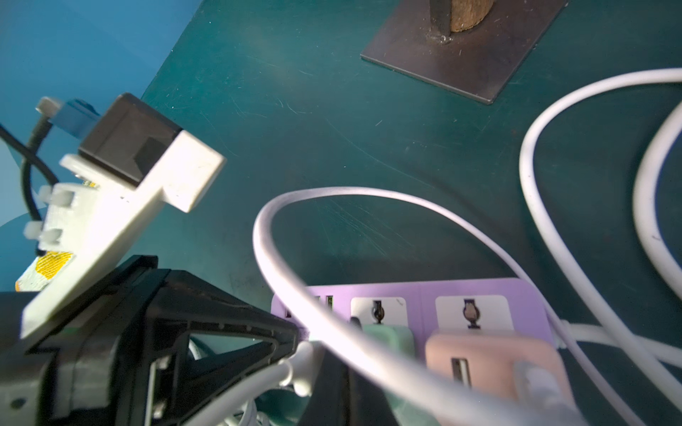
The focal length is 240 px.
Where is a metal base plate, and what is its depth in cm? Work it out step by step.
Pixel: (470, 65)
Opposite edges: (362, 52), (528, 52)
Size in the image = 528 − 362 = 166 px
Actual size ≈ 14.9 cm
Distance from the camera = focal length × actual size / size in the image = 240 × 14.9 / 166 = 21.5 cm
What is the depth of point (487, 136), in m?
0.18
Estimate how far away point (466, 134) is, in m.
0.19
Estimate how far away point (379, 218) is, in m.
0.19
